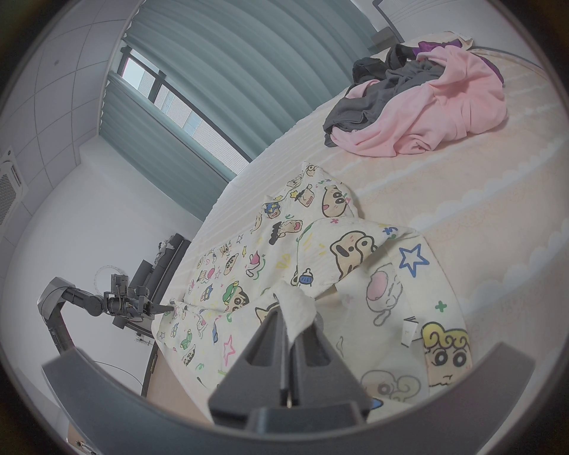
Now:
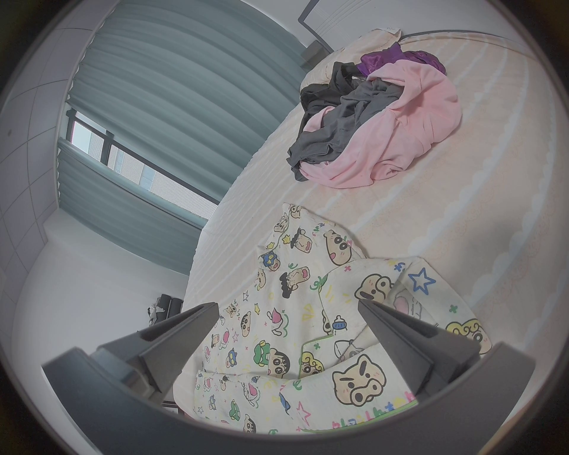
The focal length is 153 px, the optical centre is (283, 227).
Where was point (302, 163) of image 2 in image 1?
[334, 128]
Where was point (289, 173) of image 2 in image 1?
[321, 139]
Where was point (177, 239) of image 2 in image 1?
[205, 186]
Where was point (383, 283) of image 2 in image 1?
[365, 243]
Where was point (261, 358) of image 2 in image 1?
[228, 297]
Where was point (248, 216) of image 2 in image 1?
[271, 172]
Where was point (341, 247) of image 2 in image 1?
[337, 201]
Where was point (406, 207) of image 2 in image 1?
[421, 182]
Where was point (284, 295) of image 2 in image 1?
[271, 241]
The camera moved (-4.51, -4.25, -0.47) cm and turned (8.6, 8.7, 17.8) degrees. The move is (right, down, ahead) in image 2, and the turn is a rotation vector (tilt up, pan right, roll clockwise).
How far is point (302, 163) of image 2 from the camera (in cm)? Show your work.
In image 1: (334, 128)
Lens distortion: too large to triangulate
Depth by eye ≈ 34.3 cm
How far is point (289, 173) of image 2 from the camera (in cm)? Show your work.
In image 1: (321, 139)
Lens distortion: too large to triangulate
Depth by eye ≈ 45.8 cm
